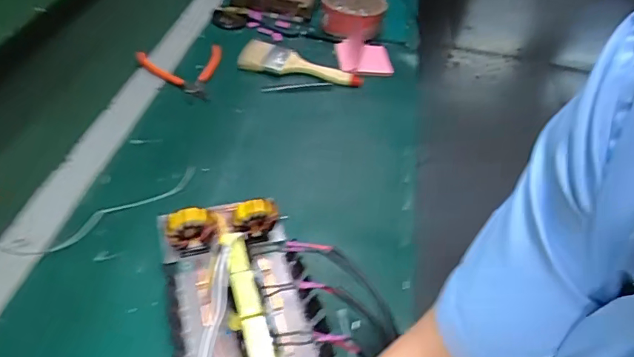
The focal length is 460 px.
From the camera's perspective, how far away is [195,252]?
0.489 m

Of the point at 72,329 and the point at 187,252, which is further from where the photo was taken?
the point at 187,252

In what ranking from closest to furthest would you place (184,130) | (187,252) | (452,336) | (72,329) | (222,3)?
(452,336)
(72,329)
(187,252)
(184,130)
(222,3)

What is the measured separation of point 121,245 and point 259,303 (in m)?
0.187

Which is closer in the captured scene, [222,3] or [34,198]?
[34,198]

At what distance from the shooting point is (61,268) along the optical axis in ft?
1.520

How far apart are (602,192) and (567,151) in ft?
0.085

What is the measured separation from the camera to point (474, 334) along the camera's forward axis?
0.257 meters

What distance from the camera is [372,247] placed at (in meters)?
0.519

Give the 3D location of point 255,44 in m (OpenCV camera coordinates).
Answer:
(-0.102, -0.221, 0.762)

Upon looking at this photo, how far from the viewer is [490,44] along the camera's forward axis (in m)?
2.491

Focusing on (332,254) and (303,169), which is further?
(303,169)

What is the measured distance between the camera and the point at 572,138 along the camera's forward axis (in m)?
0.208

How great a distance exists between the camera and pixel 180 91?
2.260 feet

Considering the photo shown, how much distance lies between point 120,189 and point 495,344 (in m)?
0.446

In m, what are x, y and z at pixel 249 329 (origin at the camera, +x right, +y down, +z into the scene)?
(-0.057, 0.126, 0.387)

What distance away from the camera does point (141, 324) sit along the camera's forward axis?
44.2 cm

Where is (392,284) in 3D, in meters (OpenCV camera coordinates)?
(0.082, 0.115, 0.497)

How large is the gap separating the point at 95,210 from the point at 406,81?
55.8 cm

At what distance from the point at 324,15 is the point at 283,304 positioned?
837mm

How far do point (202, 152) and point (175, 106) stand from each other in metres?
0.112

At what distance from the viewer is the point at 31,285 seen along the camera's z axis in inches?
17.40

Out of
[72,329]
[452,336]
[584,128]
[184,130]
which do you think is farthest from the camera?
[184,130]
